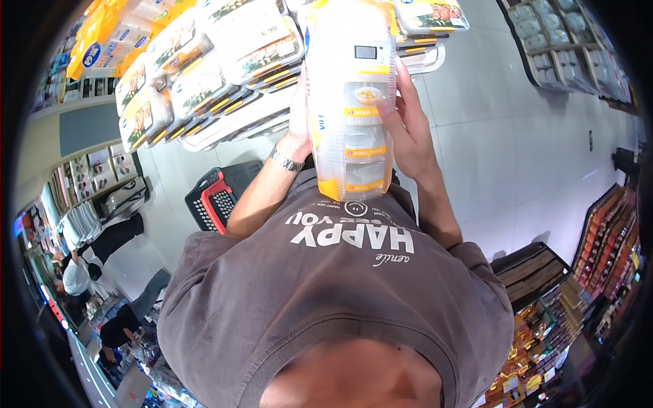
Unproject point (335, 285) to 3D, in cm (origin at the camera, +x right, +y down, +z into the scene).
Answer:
(0.0, 6.4, 16.7)

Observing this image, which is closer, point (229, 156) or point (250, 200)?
point (250, 200)

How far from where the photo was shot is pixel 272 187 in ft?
1.131

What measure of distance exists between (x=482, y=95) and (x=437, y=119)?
55.0 cm

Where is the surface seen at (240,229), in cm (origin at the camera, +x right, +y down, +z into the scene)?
(-17.7, 3.7, 36.3)

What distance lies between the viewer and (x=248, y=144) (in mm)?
1461

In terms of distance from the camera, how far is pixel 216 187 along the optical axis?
2.538 ft

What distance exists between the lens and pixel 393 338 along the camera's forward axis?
0.459 feet

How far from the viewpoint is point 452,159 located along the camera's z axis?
142.1 centimetres

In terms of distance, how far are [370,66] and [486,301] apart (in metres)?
0.299

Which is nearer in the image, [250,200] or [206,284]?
[206,284]

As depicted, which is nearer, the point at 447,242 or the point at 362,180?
the point at 362,180

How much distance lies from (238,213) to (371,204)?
0.243 metres

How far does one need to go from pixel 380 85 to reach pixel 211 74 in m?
0.409

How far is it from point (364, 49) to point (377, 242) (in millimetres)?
215

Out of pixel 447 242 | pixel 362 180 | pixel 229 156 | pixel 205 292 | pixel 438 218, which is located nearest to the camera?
pixel 205 292

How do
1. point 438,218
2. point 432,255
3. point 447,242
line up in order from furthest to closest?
point 447,242 > point 438,218 > point 432,255

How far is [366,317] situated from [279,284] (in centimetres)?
8.4

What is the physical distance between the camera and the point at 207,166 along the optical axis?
160.5 cm

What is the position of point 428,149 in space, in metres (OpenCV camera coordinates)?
(0.118, -0.075, 0.237)

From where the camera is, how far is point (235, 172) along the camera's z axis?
1053 mm

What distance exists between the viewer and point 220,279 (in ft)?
0.617

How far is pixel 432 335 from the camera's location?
0.137m
